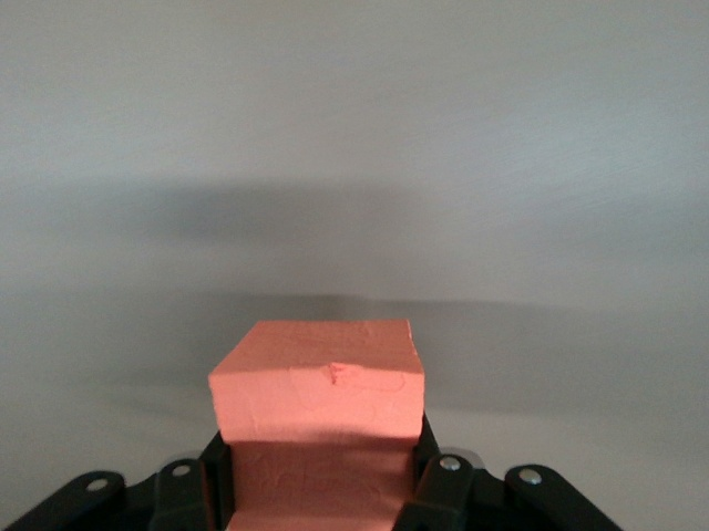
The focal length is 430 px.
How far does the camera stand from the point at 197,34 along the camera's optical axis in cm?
21.9

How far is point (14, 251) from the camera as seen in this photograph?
250 mm

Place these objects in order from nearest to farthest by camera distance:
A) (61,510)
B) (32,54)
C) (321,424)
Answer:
1. (61,510)
2. (321,424)
3. (32,54)

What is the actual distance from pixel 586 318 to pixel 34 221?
1.030 ft

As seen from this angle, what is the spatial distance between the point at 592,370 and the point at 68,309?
0.30m

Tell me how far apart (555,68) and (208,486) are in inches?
8.89

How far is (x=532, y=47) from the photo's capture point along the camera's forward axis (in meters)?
0.20

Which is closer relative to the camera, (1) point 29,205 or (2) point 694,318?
(2) point 694,318

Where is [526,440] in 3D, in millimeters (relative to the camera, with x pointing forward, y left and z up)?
(243, -97, -99)

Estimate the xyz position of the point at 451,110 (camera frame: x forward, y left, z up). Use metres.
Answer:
(0.214, -0.047, 0.079)

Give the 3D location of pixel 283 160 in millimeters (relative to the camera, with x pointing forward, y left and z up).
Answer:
(227, 39, 56)

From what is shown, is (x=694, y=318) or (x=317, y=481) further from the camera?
(x=694, y=318)

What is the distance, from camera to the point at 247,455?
12.9cm

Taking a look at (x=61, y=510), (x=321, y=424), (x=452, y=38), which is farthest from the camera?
(x=452, y=38)

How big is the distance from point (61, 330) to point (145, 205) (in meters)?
0.10

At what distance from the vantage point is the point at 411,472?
0.424 feet

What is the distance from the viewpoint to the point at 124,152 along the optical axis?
0.23 metres

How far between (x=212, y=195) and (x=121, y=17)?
10.2 centimetres

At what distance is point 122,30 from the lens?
0.22 m

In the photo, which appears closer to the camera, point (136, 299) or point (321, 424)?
point (321, 424)

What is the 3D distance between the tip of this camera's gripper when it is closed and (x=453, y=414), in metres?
0.11

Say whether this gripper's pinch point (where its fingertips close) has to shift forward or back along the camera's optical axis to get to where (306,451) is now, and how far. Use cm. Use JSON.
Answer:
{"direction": "back", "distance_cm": 3.5}

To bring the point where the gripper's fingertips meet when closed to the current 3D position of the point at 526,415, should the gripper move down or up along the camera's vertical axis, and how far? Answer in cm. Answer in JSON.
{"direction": "down", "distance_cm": 2.4}

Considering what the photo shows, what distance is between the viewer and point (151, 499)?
0.11 metres

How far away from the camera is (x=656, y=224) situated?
8.46 inches

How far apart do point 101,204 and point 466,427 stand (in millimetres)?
244

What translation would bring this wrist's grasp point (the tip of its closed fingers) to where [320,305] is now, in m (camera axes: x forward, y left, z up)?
(0.076, 0.010, 0.038)
